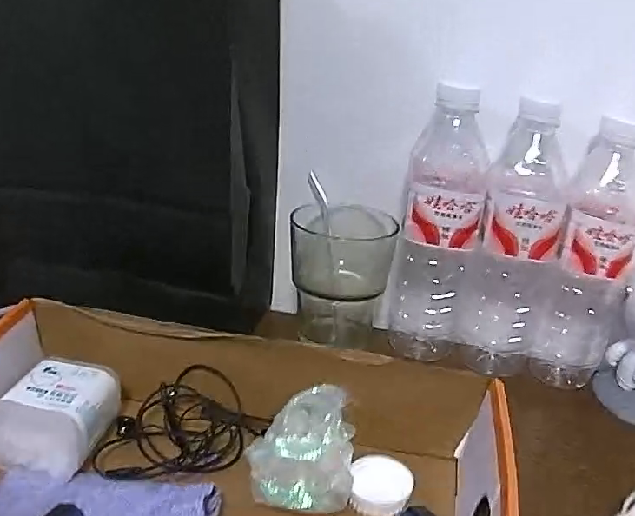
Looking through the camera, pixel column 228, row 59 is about 411 mm away.
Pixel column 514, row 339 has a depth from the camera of 528 mm.
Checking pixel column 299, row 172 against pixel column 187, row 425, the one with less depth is pixel column 187, row 425.
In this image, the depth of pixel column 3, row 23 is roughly 444 mm.
